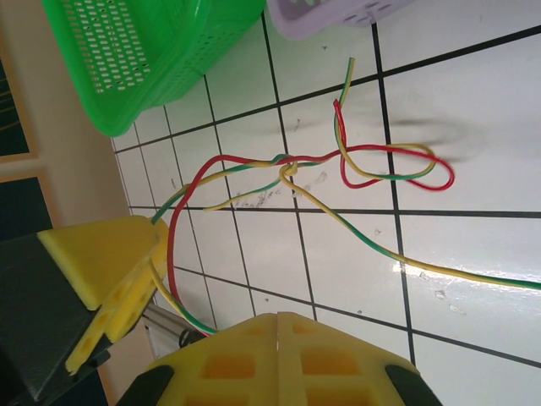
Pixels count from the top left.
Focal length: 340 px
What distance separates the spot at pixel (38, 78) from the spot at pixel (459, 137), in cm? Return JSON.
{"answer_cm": 66.3}

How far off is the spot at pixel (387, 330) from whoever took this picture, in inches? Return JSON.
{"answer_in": 11.3}

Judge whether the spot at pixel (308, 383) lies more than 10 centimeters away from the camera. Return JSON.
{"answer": false}

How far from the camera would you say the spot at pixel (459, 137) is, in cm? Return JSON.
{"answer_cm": 20.9}

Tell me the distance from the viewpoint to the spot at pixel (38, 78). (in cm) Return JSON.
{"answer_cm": 57.6}

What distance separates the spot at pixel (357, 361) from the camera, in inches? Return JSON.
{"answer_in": 2.5}

